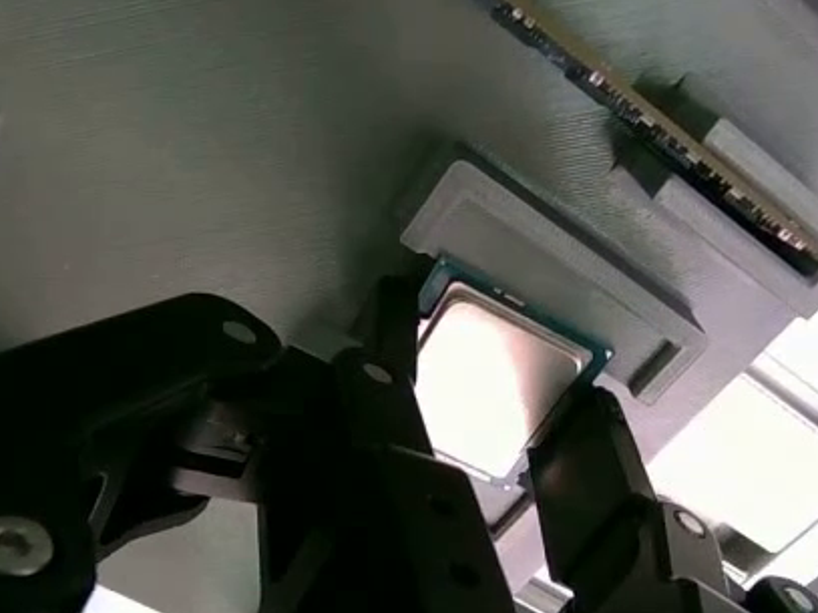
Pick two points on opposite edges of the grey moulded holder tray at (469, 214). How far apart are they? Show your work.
Real size ≈ 5.9 cm
Edges: (420, 185), (691, 362)
Size in pixels = √((691 − 420)² + (362 − 185)²) = 324 px
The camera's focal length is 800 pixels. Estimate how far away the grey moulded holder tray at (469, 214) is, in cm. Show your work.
Depth = focal length × real size / size in pixels = 800 × 5.9 / 324 = 14.6 cm
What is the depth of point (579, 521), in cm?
13.3
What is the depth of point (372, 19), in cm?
12.8
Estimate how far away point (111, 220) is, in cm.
14.6
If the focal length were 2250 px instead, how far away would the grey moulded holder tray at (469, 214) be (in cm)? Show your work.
Depth = focal length × real size / size in pixels = 2250 × 5.9 / 324 = 41.0 cm
